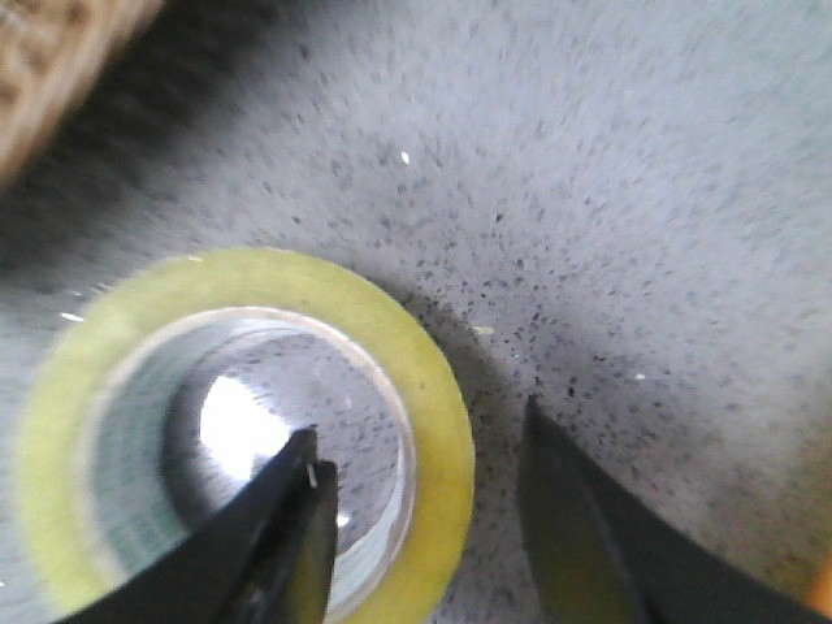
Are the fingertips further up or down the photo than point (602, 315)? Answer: In the photo, the fingertips appear further down.
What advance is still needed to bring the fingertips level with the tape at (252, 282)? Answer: 4.9 centimeters from the fingertips.
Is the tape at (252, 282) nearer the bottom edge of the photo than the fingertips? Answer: No.
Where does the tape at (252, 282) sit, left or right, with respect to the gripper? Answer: Looks like left.
